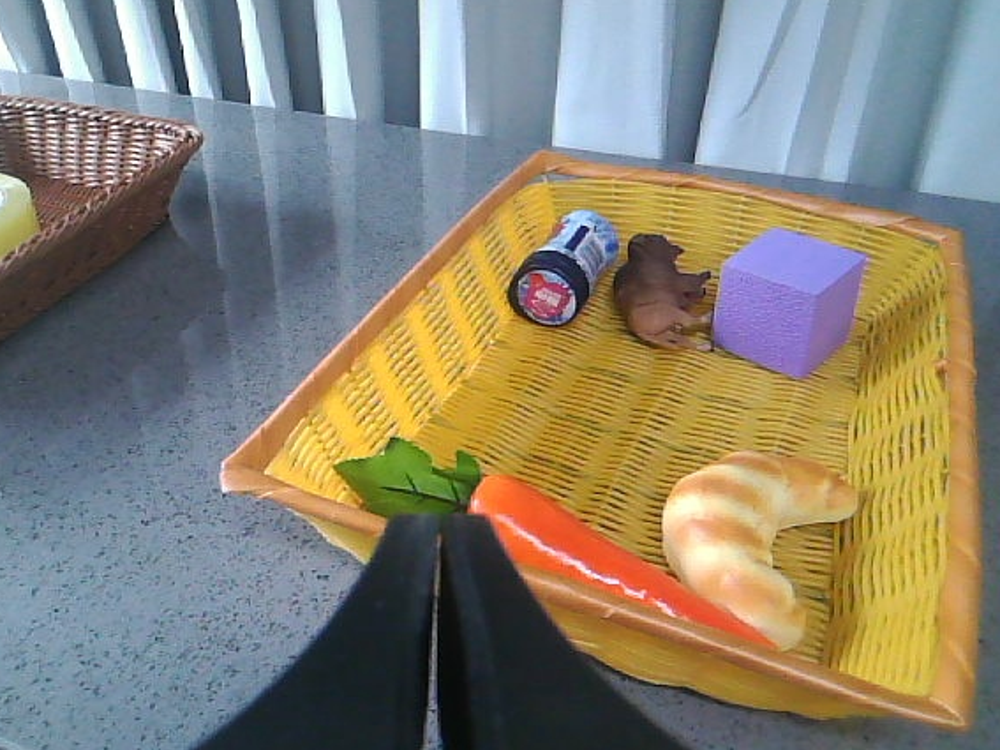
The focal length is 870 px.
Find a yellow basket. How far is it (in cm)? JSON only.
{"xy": [602, 417], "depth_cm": 50.3}
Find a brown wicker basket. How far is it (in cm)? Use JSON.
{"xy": [99, 166], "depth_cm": 73.2}
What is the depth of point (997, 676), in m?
0.374
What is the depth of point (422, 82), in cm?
86.6
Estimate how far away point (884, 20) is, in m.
0.690
